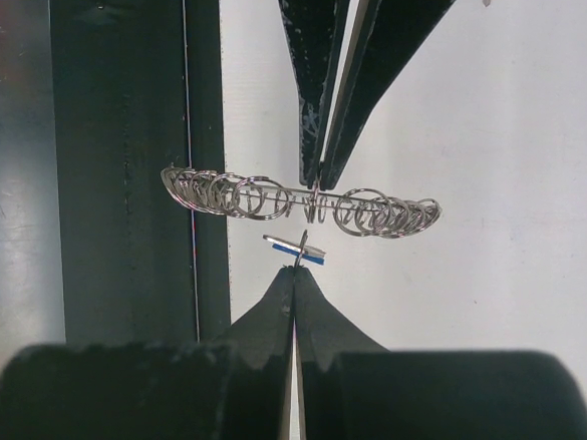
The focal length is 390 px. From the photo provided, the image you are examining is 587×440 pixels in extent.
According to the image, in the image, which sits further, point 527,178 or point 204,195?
point 527,178

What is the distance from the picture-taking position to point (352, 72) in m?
0.102

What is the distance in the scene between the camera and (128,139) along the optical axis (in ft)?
1.292

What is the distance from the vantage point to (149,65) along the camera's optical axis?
39.3 centimetres

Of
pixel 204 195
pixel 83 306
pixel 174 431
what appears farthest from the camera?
pixel 83 306

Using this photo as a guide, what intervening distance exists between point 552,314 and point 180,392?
490 mm

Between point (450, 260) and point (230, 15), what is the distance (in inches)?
13.36

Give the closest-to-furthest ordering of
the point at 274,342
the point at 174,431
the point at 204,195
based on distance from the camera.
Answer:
the point at 174,431
the point at 274,342
the point at 204,195

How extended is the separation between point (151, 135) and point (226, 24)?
5.36 inches

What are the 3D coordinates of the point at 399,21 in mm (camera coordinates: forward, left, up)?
(90, -24, 45)

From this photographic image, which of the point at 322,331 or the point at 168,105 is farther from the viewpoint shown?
the point at 168,105

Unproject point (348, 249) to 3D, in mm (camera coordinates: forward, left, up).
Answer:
(406, -57, -30)

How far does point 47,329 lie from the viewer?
0.392 m

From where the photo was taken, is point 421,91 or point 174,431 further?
point 421,91

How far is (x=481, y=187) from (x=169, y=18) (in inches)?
14.30

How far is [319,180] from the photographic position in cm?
14.4

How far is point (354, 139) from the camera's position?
4.78 inches

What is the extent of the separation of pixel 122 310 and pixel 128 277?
34 mm

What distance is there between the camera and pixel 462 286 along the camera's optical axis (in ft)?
1.348

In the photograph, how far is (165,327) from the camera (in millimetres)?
397

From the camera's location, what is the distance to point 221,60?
0.402 metres

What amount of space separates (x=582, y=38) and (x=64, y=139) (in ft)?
1.791

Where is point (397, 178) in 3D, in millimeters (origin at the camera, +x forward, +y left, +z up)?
(407, -109, 43)
